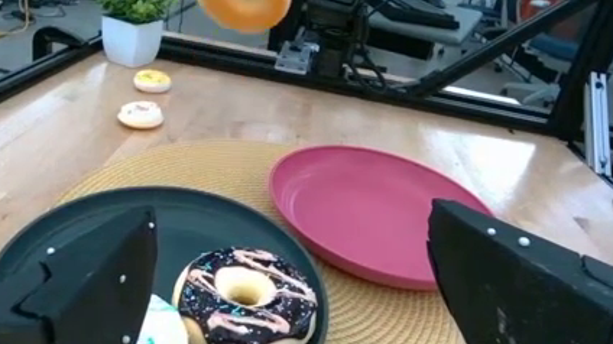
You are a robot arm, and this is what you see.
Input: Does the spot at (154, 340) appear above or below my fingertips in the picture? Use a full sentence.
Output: In the picture, the spot at (154, 340) is below the fingertips.
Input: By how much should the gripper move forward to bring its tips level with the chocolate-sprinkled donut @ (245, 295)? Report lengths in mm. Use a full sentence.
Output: The gripper's remaining advance to be level with the chocolate-sprinkled donut @ (245, 295) is 125 millimetres.
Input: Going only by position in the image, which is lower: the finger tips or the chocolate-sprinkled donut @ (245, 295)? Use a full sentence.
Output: The chocolate-sprinkled donut @ (245, 295) is lower in the image.
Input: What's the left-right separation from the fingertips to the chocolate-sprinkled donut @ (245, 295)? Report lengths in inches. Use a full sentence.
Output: To be in line with the chocolate-sprinkled donut @ (245, 295), the fingertips should slide 0.4 inches to the left.
